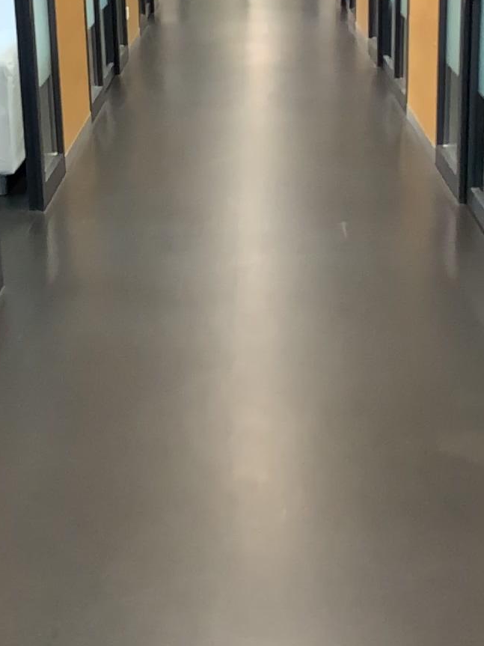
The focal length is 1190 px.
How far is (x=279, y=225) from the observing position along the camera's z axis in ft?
16.0

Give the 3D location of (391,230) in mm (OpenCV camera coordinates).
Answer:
(598, -368, 4782)

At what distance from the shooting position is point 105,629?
2492 millimetres

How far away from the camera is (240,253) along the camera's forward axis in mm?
4578

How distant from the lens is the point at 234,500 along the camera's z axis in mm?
2945

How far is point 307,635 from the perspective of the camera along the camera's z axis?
97.4 inches

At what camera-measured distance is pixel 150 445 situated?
10.5 ft

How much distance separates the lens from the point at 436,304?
406 centimetres

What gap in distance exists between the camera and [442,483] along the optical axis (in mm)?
2997

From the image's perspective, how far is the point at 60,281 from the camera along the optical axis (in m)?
4.35
